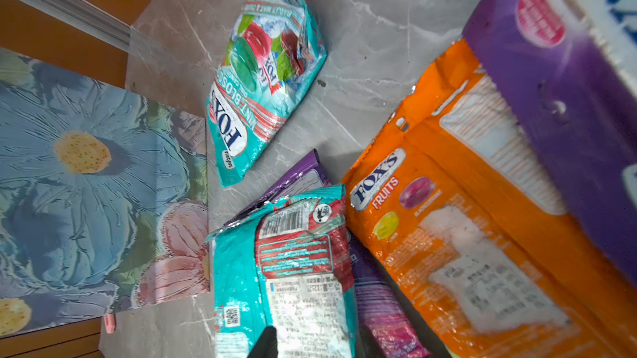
First claim: the purple plastic packet seen at (590, 128) is not nearer the camera than the teal crinkly plastic packet seen at (282, 261). Second claim: the teal crinkly plastic packet seen at (282, 261) is not nearer the camera than the purple plastic packet seen at (590, 128). Which is mistaken, the second claim or the first claim?
Answer:
The first claim.
Would the centre of the photo get closer to the orange plastic packet seen at (539, 318) if the orange plastic packet seen at (539, 318) were nudged slightly rightward?
Answer:
No.
If someone said the orange plastic packet seen at (539, 318) is to the right of the teal crinkly plastic packet seen at (282, 261) in this photo, would they be right?
Answer:
Yes.
With left and right reversed by mistake, which of the teal crinkly plastic packet seen at (282, 261) or the purple plastic packet seen at (590, 128) would be picked as 'the one on the right'?
Answer:
The teal crinkly plastic packet.
Were the two exactly the same model, which would appear tinier in this gripper's view, the purple plastic packet seen at (590, 128) or the teal crinkly plastic packet seen at (282, 261)?
Answer:
The teal crinkly plastic packet.
If you guide a person facing the camera toward the purple plastic packet seen at (590, 128) by clock directions, with 12 straight ahead, is it closer to 9 o'clock or 3 o'clock?
Answer:
9 o'clock.
